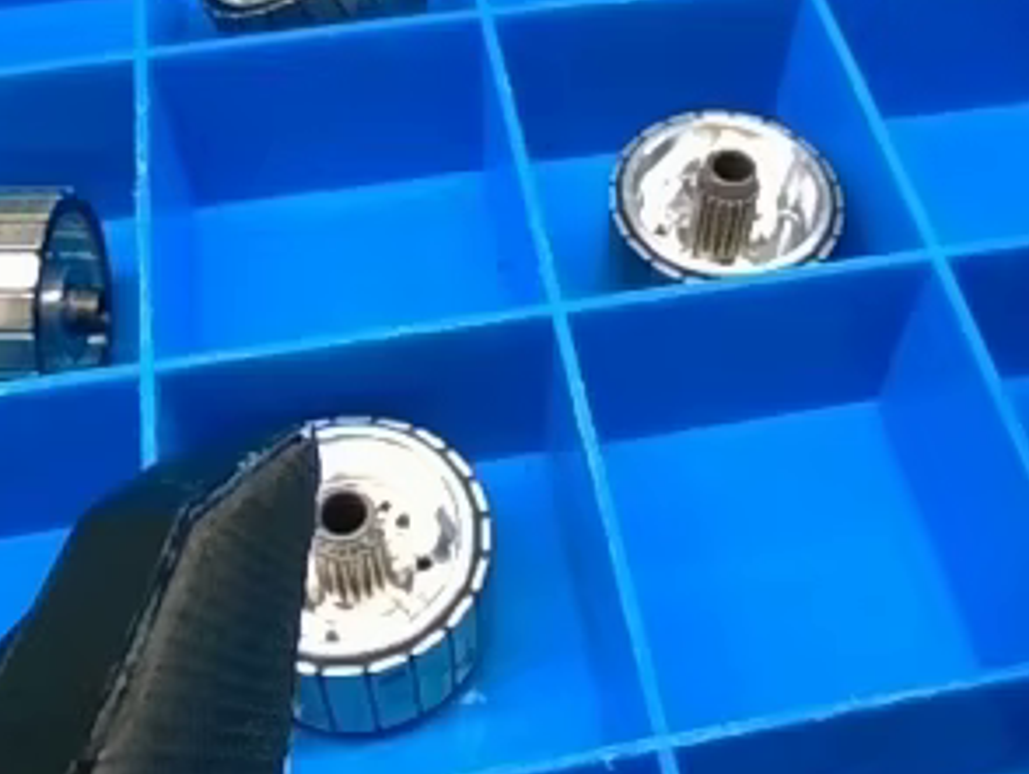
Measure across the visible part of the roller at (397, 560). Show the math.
Physical span ≈ 3.8 cm
Opposite edges: (388, 729), (405, 425)
Span in pixels = √((405 - 388)² + (729 - 425)²) = 304 px
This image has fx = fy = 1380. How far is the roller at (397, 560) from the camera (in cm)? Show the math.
Distance = focal length · physical span / span in pixels = 1380 · 3.8 / 304 = 17.2 cm
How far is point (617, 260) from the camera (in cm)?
21.0
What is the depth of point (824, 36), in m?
0.21
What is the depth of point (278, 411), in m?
0.18
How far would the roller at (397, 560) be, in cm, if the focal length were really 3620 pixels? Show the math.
Distance = focal length · physical span / span in pixels = 3620 · 3.8 / 304 = 45.2 cm
